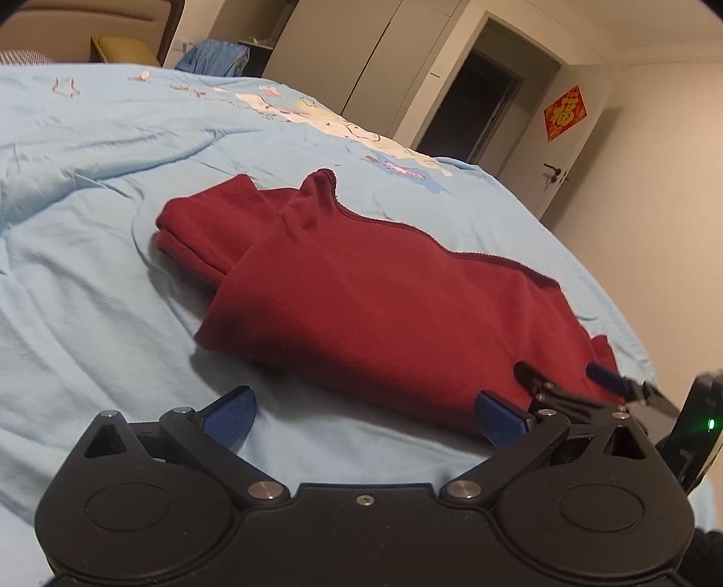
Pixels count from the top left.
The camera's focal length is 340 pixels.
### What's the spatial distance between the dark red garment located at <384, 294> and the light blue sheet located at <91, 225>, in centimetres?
About 21.7 centimetres.

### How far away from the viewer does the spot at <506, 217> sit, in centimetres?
About 88.4 centimetres.

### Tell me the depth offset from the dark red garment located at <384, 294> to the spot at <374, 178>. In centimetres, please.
About 38.6 centimetres.

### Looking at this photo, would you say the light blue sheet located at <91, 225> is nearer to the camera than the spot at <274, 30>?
Yes.

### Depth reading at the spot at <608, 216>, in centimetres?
About 187.3 centimetres.

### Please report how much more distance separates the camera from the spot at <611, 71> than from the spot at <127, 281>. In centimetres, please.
About 134.6 centimetres.

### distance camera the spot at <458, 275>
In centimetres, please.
About 34.8 centimetres.

